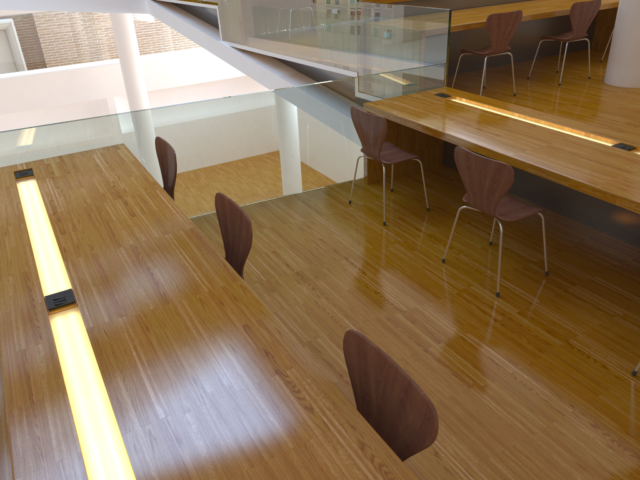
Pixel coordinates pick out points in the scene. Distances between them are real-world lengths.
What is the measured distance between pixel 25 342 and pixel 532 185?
3158 mm

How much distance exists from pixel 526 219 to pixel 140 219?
7.84 ft

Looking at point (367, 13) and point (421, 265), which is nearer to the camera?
point (421, 265)

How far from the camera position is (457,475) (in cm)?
189

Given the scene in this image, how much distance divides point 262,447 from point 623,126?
12.2 feet

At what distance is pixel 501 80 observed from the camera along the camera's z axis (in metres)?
5.29

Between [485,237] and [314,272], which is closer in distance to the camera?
[314,272]

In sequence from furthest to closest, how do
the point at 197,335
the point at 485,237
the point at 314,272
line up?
the point at 485,237
the point at 314,272
the point at 197,335

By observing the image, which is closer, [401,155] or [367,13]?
[401,155]

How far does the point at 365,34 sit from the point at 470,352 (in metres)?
3.31

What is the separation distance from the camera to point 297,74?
6.25 meters

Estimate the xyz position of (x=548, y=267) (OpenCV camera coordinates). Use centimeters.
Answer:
(125, 15, 303)

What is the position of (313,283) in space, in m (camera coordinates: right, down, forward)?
(-0.04, 0.23, 2.99)

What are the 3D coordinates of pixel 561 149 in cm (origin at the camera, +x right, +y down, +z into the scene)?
(127, -48, 291)

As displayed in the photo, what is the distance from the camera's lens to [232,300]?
1810 mm

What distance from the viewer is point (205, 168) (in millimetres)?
3678

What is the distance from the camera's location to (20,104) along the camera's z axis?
12467mm

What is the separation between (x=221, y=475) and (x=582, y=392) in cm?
160

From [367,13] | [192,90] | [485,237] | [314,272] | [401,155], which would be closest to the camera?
[314,272]

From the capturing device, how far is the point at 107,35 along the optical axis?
42.7 feet

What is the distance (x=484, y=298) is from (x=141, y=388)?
1865mm

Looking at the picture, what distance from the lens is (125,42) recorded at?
37.2 ft

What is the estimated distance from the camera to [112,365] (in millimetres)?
1555
